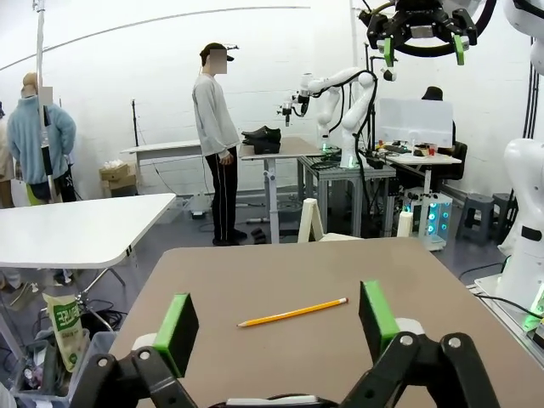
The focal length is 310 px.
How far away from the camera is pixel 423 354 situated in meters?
0.095

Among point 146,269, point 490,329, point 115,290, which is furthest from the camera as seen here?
point 146,269

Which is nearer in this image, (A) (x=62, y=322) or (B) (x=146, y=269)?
(A) (x=62, y=322)

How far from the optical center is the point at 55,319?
1.200 meters

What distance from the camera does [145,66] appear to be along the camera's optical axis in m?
3.437

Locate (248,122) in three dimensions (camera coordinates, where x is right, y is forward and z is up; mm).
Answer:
(-308, 3799, 1116)

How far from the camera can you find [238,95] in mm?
3685

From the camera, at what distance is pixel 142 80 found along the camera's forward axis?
348.3 cm

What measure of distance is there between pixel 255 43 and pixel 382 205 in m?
2.526

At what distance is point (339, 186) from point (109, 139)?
301.6 cm

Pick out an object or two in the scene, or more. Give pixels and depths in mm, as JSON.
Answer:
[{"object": "yellow pencil", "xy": [293, 313], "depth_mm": 459}]

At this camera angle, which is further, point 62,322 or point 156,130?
point 156,130

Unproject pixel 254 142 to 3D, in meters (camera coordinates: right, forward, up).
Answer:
(-0.130, 2.142, 0.484)

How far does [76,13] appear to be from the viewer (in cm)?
303.9

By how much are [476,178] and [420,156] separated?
1483 mm

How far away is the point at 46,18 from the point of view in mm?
2964

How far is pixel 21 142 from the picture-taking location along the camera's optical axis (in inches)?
70.33

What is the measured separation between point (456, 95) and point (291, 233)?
2.715 m
